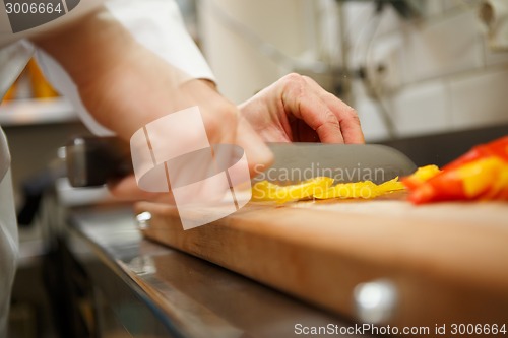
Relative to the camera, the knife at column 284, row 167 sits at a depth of 74cm.
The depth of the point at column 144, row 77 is 86cm.
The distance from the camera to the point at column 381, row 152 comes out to 74cm.
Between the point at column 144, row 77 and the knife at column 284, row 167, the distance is 21cm.
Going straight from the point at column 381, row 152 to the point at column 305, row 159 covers 7cm.
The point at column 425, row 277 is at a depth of 52cm.
